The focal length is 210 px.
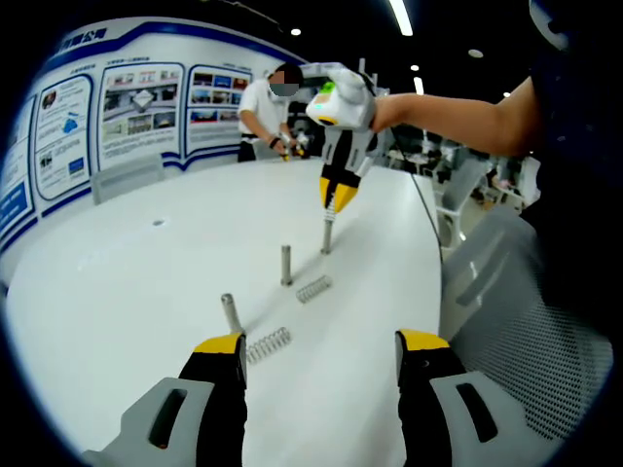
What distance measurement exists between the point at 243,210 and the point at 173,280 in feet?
0.93

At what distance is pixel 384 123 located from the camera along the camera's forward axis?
0.25 meters

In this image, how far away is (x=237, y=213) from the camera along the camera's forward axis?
47.8 centimetres

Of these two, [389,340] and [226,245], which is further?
[226,245]

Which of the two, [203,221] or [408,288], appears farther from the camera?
[203,221]

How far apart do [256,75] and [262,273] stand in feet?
9.77

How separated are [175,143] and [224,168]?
4.193 feet

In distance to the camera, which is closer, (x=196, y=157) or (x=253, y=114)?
(x=253, y=114)

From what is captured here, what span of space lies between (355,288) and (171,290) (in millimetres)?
261

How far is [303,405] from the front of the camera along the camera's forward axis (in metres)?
0.13

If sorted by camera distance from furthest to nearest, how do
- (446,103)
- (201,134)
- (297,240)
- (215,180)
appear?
(201,134), (215,180), (297,240), (446,103)

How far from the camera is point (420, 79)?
3.24 m

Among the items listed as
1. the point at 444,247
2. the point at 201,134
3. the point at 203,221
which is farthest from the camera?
the point at 201,134

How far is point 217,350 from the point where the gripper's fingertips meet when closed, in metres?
0.06

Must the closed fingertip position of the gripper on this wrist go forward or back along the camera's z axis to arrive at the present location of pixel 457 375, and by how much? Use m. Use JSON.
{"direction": "back", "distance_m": 0.062}

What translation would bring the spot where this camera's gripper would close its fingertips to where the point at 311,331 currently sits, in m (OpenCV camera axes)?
(-0.009, 0.043, 0.094)

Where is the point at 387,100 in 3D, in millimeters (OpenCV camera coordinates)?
(104, -203, 241)

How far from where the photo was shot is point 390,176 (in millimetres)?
1184

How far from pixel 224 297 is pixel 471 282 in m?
0.34

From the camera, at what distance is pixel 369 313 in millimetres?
238

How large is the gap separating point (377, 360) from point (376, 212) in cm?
44.2

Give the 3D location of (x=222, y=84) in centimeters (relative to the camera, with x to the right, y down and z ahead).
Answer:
(-111.5, -182.5, 173.5)

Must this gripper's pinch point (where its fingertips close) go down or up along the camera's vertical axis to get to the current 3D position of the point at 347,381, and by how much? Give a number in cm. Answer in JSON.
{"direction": "down", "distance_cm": 7.5}

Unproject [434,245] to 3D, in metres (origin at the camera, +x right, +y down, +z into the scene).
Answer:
(0.268, 0.016, 0.416)

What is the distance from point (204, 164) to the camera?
6.710ft

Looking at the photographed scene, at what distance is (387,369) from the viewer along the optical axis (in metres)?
0.17

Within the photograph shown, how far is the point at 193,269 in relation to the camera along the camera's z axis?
275mm
